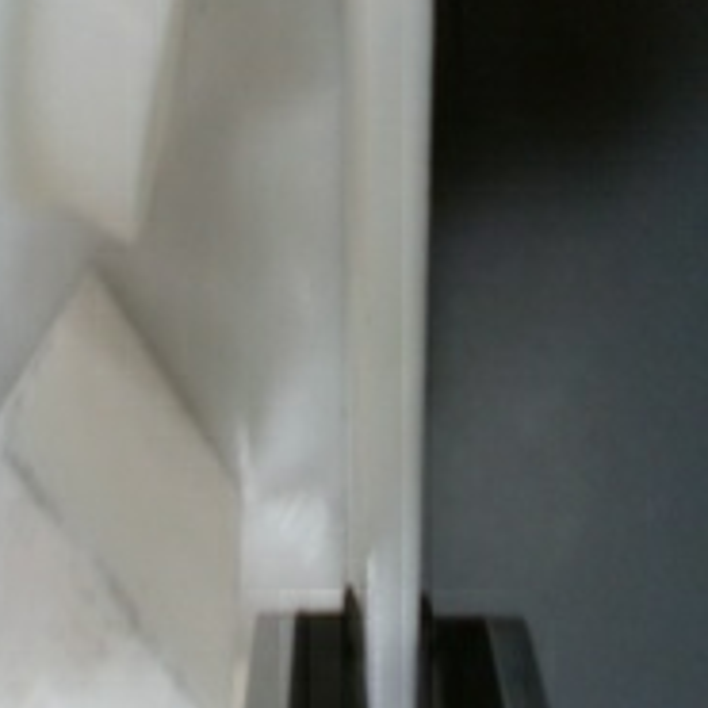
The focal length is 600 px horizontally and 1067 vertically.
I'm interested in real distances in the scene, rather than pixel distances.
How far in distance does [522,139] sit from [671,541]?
0.183 ft

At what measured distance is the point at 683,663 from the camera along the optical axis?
0.123m

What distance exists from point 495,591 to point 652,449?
0.032 m

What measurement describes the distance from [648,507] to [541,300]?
0.034 metres

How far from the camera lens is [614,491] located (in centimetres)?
11.2

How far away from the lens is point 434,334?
10.2 cm

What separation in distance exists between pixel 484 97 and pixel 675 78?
3.1 centimetres

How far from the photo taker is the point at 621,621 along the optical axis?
0.391 ft

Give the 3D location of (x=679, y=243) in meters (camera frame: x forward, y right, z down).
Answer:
(0.103, 0.055, -0.011)

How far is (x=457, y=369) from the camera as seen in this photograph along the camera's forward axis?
0.103 m

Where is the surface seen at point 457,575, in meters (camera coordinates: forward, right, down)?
(0.113, 0.019, 0.023)

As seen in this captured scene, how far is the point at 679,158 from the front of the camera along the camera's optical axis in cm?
10.0

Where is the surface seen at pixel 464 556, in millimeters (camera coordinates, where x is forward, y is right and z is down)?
(112, 20, 21)

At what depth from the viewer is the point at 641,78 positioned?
0.096 metres

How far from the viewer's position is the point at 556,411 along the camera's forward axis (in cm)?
10.7

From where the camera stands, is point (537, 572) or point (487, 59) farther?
point (537, 572)

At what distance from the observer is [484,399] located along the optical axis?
0.105 meters

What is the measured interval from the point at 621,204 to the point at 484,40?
0.095 feet

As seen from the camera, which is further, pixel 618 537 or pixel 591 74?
pixel 618 537

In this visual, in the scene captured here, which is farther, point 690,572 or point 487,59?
point 690,572
